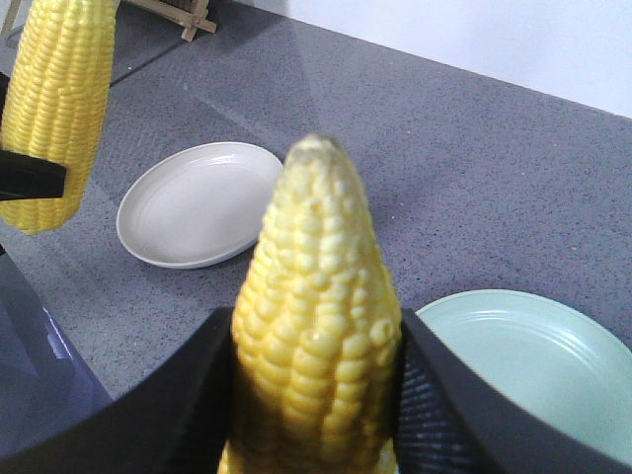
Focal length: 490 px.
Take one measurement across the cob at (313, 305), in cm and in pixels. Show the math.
Actual span ≈ 3.4 cm
Edges: (236, 302), (400, 309)
Apparent span = √((400 − 236)² + (309 − 302)²) = 164 px
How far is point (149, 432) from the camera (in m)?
0.067
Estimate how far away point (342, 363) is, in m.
0.090
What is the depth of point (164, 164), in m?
0.630
